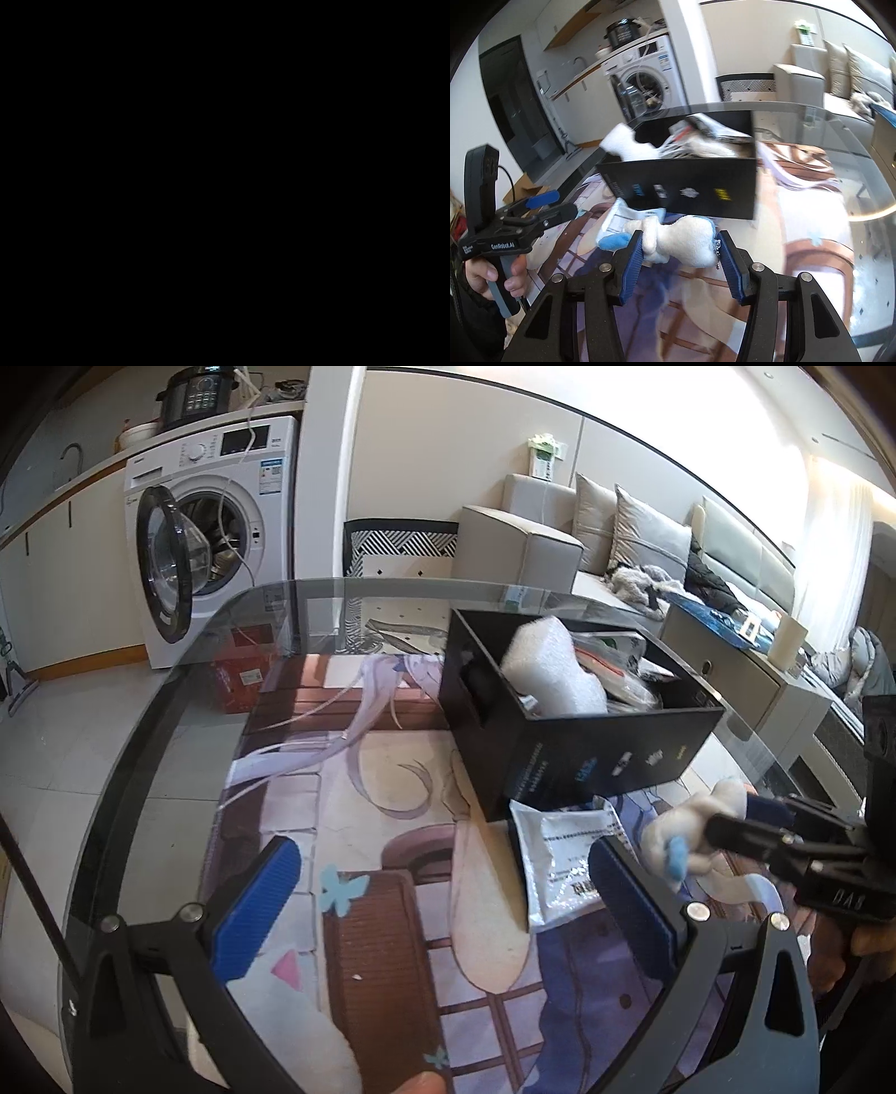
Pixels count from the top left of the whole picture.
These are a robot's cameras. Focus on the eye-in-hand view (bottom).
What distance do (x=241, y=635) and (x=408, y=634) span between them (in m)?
0.191

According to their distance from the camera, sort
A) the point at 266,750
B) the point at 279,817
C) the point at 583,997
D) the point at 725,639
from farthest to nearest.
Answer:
the point at 725,639
the point at 266,750
the point at 279,817
the point at 583,997

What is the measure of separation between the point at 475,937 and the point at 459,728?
129mm

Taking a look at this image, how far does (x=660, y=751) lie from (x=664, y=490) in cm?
210.4

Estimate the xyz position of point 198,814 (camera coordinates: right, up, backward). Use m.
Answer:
(-0.143, -0.044, -0.158)

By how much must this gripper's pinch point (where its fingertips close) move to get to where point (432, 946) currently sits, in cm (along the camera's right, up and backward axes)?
(-0.6, -5.7, -0.2)

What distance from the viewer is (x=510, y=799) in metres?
0.175

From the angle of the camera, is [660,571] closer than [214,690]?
No

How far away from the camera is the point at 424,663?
1.002ft

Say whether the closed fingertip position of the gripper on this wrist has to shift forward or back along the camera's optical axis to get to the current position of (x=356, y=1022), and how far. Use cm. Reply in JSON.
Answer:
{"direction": "back", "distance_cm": 3.0}

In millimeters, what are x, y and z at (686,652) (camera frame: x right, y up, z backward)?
(644, 231, -737)

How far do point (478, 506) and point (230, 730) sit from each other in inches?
61.99

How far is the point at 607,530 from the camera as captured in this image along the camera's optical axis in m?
1.176

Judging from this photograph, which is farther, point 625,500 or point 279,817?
point 625,500

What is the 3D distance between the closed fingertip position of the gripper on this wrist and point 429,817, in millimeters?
56

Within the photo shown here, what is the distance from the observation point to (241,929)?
6.4 cm

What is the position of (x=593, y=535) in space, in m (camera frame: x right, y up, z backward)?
(0.639, 0.883, -1.206)

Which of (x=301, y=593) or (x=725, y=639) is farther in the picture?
(x=725, y=639)

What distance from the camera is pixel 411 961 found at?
125 mm

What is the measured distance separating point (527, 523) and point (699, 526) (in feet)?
4.726

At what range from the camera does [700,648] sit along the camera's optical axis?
2.256 feet

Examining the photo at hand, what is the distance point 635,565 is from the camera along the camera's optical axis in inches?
43.74

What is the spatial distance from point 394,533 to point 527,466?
0.719 m

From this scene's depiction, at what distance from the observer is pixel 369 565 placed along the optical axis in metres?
1.425

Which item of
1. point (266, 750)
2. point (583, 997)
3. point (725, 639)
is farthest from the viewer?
point (725, 639)

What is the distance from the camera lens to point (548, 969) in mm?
126

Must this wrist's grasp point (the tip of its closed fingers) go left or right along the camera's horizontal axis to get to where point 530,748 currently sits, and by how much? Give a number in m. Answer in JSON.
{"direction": "right", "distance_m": 0.038}
